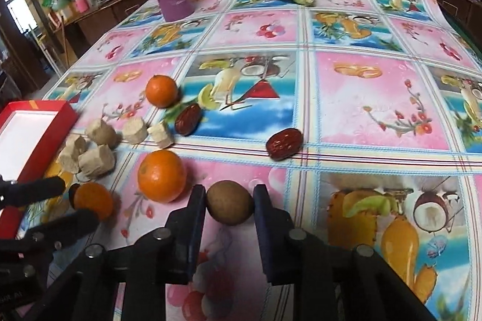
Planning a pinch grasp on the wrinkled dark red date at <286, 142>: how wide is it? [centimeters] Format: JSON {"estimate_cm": 1.8}
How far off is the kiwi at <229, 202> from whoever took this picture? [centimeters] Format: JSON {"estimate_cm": 11.0}
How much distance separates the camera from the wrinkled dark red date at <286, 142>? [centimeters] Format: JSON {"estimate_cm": 14.6}
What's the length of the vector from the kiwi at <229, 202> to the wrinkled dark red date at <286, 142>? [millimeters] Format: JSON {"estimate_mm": 60}
